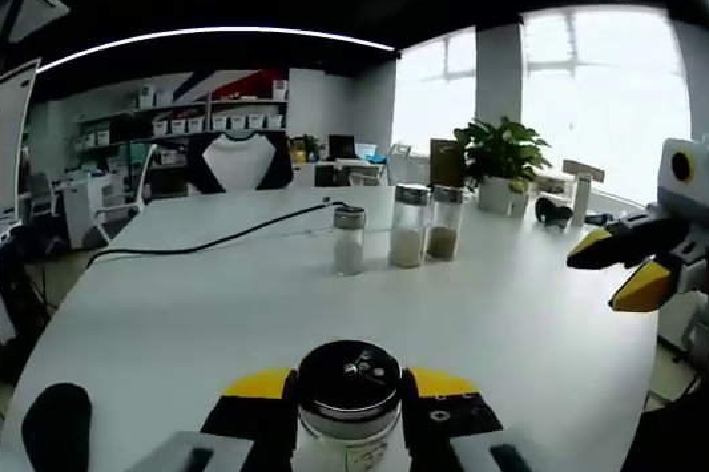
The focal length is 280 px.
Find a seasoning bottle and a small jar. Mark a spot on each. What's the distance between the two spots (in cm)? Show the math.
Seasoning bottle: at (350, 220), depth ≈ 37.2 cm
Small jar: at (413, 197), depth ≈ 39.7 cm
Offset across the image ≈ 9.8 cm
Depth offset = 39.7 − 37.2 = 2.5 cm
Total distance = √(offset across the image² + depth offset²) = √(9.8² + 2.5²) = 10.1 cm
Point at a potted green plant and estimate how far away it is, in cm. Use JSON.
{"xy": [504, 156], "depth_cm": 84.3}
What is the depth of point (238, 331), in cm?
25.7
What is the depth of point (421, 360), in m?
0.234
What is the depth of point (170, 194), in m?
4.137
